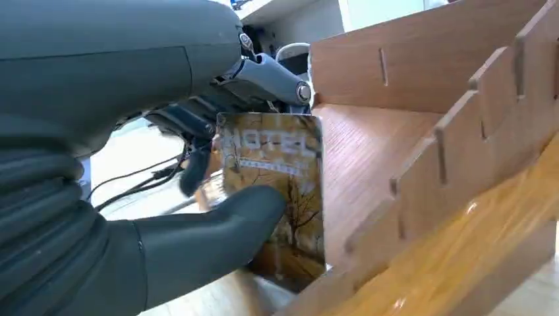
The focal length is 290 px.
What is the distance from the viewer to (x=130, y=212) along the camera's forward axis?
1.227ft

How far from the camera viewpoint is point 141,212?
36.0 cm

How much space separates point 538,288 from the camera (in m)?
0.132

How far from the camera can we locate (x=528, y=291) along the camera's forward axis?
0.131 metres

